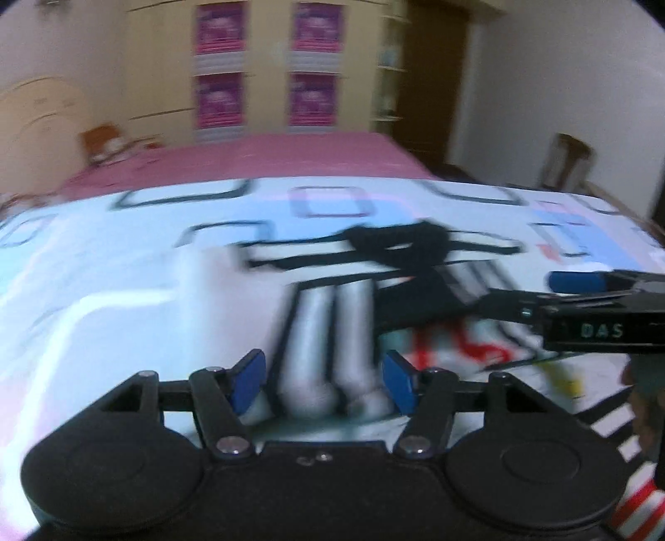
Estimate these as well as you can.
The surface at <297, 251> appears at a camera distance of 0.323 metres.
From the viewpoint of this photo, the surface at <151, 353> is 0.206 metres away.
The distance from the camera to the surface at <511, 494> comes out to 0.039 metres.
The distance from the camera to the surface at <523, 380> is 0.201 metres.
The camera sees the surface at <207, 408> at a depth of 0.073 metres.
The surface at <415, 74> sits 2.482 metres from the camera.
